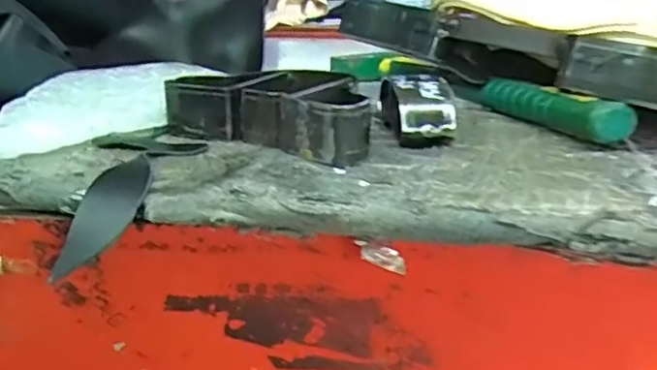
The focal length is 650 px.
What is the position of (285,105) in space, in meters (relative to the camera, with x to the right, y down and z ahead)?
(-0.024, -0.044, 0.353)

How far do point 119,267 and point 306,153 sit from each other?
0.369 feet

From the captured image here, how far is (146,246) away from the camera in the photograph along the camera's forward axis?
0.315 metres

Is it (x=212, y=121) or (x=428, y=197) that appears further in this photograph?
(x=212, y=121)

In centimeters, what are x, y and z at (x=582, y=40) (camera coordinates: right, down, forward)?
(14.6, -8.3, 37.2)

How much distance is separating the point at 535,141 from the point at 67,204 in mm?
259

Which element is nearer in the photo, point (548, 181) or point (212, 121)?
point (548, 181)

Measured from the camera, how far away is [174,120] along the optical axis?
0.400m

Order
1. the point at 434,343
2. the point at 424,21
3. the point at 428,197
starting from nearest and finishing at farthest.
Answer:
the point at 428,197 → the point at 434,343 → the point at 424,21

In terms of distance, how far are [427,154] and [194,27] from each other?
26.9 centimetres

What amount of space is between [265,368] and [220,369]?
0.96 inches

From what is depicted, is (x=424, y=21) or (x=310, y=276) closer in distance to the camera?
(x=310, y=276)

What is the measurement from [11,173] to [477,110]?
0.962 ft

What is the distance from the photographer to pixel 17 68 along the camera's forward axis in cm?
49.1

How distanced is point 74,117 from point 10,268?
0.090 metres

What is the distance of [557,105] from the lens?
15.06 inches

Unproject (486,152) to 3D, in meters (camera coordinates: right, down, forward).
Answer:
(0.089, -0.018, 0.363)

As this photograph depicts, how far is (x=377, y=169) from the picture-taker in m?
0.333

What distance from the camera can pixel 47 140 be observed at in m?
0.363

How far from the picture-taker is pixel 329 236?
30.3 cm

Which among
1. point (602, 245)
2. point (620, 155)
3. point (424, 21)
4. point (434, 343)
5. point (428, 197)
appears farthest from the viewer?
point (424, 21)

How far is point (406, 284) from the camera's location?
0.310 metres

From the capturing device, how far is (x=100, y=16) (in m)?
0.814
